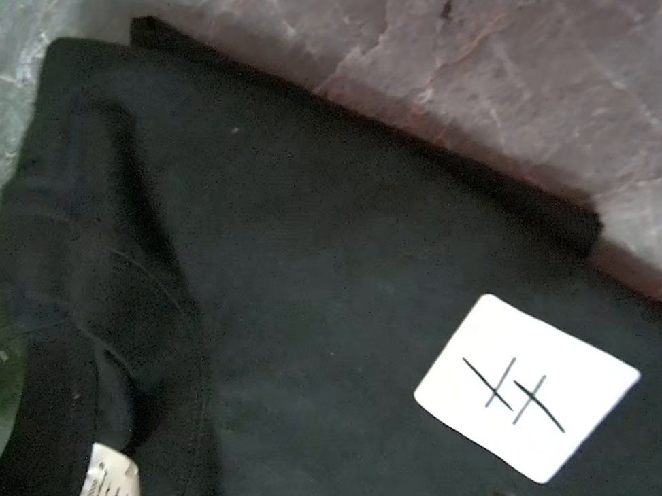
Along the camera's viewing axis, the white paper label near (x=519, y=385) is 14.3 cm out.
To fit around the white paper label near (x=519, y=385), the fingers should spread 5.1 cm.
